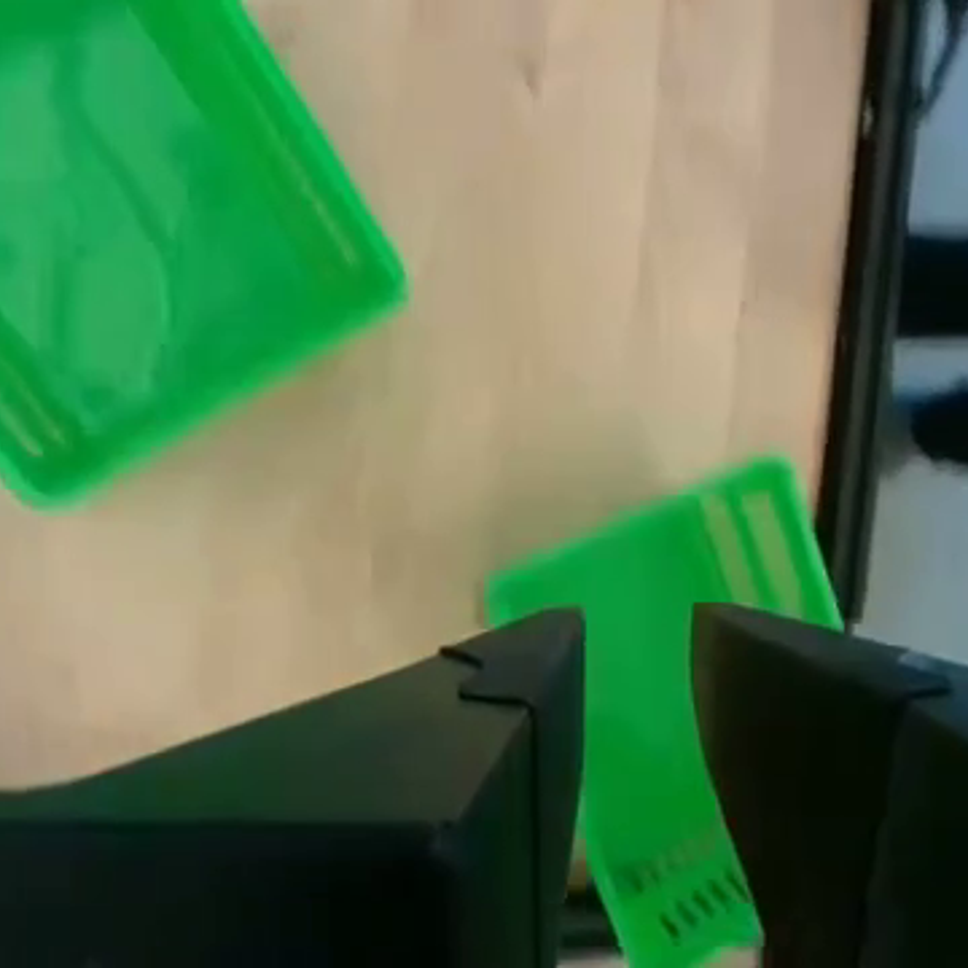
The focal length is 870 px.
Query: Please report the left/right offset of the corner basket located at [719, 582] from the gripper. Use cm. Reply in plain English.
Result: Something like 5.3 cm right.
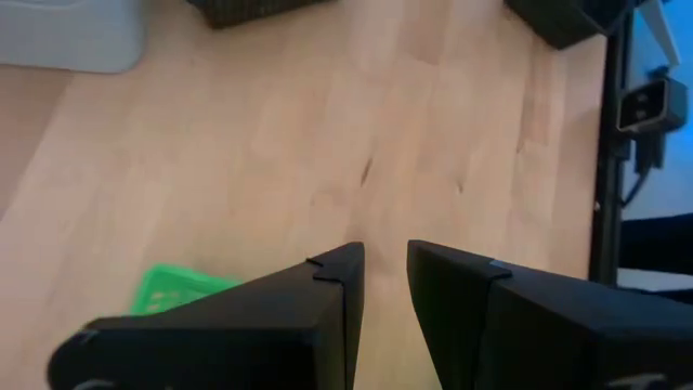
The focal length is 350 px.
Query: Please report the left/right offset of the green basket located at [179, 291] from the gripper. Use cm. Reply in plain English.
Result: Something like 12.2 cm left.
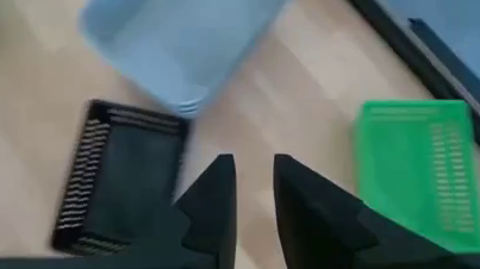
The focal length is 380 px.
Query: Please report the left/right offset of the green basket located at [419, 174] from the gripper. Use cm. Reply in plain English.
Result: Something like 22.1 cm right.
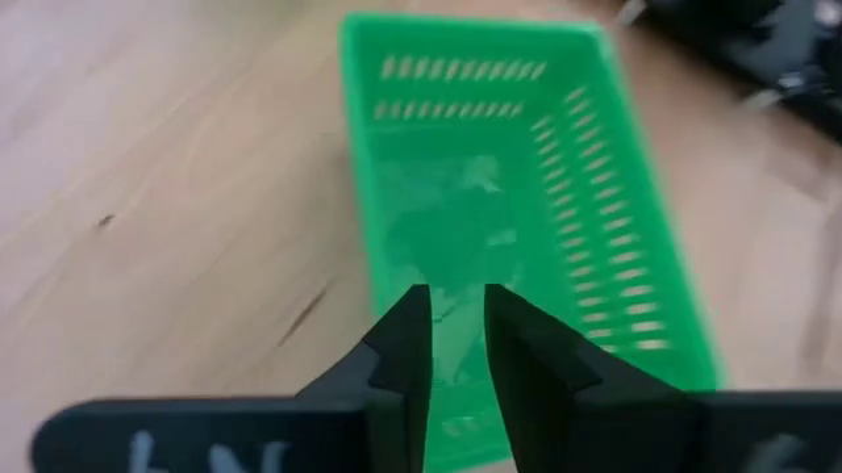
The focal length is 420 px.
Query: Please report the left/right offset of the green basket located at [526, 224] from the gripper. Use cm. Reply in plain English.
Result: Something like 4.1 cm right.
